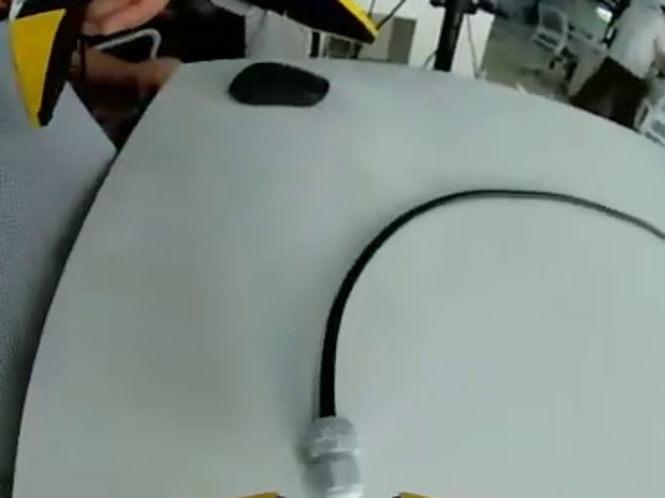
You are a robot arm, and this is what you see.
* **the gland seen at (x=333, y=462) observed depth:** 124 millimeters
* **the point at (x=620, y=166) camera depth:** 413 millimeters
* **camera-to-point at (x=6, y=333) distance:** 161 millimeters
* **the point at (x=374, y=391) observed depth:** 161 millimeters
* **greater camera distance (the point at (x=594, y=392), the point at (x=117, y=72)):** the point at (x=117, y=72)
